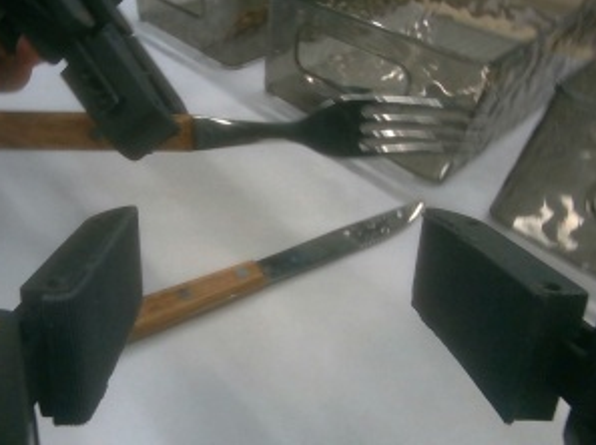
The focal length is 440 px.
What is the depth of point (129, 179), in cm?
25.4
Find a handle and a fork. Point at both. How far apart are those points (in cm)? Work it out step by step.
Handle: at (171, 305), depth ≈ 17.7 cm
Fork: at (362, 125), depth ≈ 17.4 cm
Offset across the image ≈ 10.6 cm
Depth offset = 17.7 − 17.4 = 0.3 cm
Distance = √(offset across the image² + depth offset²) = √(10.6² + 0.3²) = 10.6 cm
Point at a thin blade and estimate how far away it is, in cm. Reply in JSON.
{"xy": [356, 237], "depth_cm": 22.1}
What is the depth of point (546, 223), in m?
0.210
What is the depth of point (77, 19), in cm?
13.7
